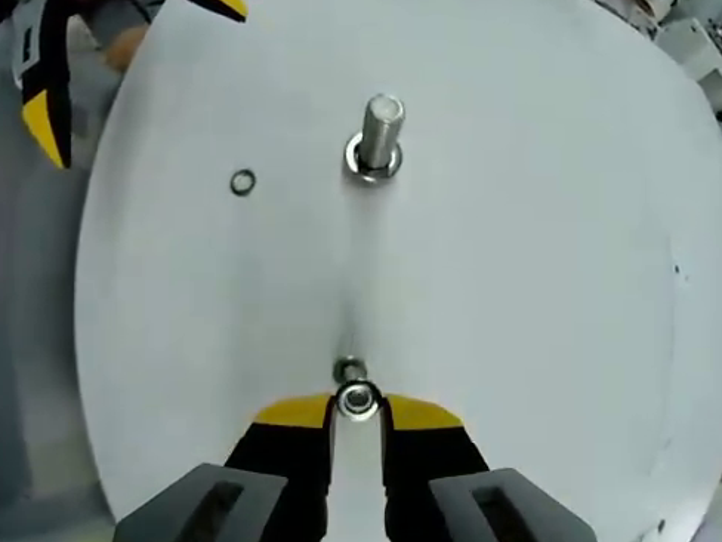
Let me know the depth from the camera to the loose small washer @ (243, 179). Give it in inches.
7.5 inches from the camera.
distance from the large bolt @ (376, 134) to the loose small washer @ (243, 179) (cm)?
They're about 9.8 centimetres apart.
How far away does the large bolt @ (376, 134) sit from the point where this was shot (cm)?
Roughly 14.6 centimetres.
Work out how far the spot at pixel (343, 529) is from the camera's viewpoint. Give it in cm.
Approximately 16.9 centimetres.
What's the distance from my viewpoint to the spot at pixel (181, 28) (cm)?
Approximately 20.5 centimetres.
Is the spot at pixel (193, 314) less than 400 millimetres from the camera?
yes
